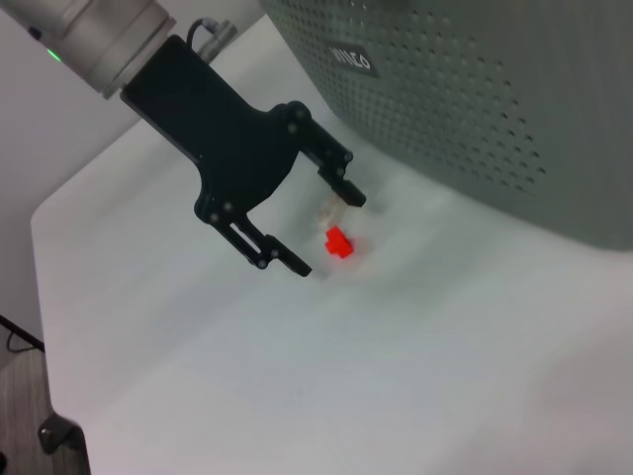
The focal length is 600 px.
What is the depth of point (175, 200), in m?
0.585
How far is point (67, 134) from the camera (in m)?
0.747
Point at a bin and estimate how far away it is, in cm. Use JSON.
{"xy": [475, 90], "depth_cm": 26.7}
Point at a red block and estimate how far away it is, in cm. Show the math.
Location: (339, 240)
Opposite edges: (326, 230), (347, 256)
Apparent size = sqrt((347 - 326)^2 + (256 - 230)^2) = 33 px
True size: about 2.4 cm
Depth = focal length * true size / apparent size = 600 * 2.4 / 33 = 43.6 cm
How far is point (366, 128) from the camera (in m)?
0.434
